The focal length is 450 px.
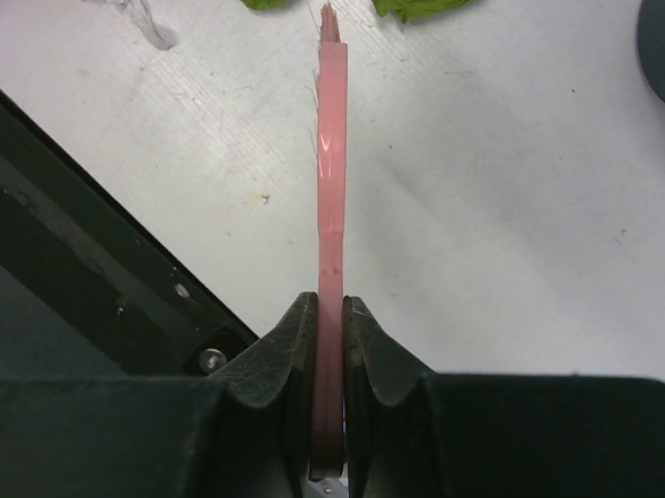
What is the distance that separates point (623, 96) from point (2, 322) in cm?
62.4

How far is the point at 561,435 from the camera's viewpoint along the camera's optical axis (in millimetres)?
31

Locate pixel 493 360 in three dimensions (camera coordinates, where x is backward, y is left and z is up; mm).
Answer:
(-430, -158, -109)

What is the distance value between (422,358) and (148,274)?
0.281 meters

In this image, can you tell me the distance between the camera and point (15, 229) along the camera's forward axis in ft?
1.418

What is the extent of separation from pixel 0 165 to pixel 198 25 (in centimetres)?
23.1

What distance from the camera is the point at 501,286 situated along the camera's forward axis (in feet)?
1.331

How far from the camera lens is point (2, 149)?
408 millimetres

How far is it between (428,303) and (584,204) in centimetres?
15.9

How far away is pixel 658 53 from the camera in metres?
0.315

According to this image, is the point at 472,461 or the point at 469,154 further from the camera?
the point at 469,154

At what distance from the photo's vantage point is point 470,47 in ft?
1.137

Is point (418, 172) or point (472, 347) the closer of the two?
point (418, 172)

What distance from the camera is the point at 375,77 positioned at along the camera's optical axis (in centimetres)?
36.0

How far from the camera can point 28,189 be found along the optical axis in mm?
418

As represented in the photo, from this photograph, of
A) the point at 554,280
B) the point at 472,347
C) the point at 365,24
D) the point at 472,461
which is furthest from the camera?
the point at 472,347

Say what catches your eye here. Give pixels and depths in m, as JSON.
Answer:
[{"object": "pink brush", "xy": [331, 150], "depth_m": 0.158}]

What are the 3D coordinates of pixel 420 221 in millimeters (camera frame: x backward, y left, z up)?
(-394, -78, 24)
